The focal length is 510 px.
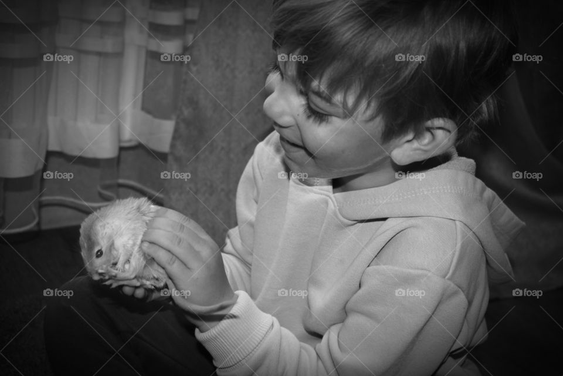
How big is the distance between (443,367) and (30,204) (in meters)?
1.04

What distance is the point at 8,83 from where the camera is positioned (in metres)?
1.12

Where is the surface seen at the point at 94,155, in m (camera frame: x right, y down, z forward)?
(-0.49, -0.08, 1.34)

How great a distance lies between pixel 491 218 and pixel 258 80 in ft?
1.97

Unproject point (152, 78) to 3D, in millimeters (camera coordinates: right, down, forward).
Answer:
(-330, -279, 1291)

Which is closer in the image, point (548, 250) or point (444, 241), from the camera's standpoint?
point (444, 241)

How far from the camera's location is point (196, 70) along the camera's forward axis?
1.11 meters

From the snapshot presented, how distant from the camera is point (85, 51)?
47.8 inches

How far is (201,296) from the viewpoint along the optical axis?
0.63m

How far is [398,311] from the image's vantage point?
24.1 inches

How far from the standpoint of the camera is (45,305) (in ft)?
3.56

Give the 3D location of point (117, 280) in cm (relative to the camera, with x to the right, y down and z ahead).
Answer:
(-20, 11, 62)

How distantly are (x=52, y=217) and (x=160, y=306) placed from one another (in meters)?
0.75

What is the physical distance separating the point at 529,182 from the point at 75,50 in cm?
120

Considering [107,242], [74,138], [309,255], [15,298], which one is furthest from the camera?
[74,138]

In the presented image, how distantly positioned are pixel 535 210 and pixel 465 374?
2.51ft

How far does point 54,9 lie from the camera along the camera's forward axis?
1126 mm

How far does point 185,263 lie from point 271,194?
22 cm

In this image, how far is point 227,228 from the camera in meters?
1.27

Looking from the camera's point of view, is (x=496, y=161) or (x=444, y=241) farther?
(x=496, y=161)

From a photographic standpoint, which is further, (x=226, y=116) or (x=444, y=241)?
(x=226, y=116)

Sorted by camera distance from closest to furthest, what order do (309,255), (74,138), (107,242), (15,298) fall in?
1. (107,242)
2. (309,255)
3. (15,298)
4. (74,138)

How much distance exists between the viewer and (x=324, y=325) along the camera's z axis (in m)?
0.72
